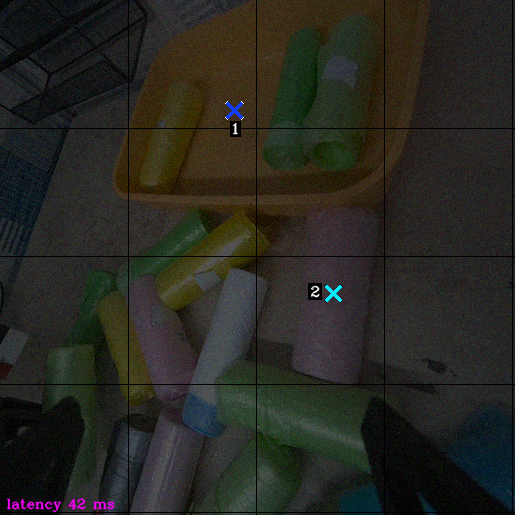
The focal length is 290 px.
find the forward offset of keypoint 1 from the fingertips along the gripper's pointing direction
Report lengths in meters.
0.388 m
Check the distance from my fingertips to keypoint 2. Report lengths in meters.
0.165 m
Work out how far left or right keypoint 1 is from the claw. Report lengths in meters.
Right: 0.015 m
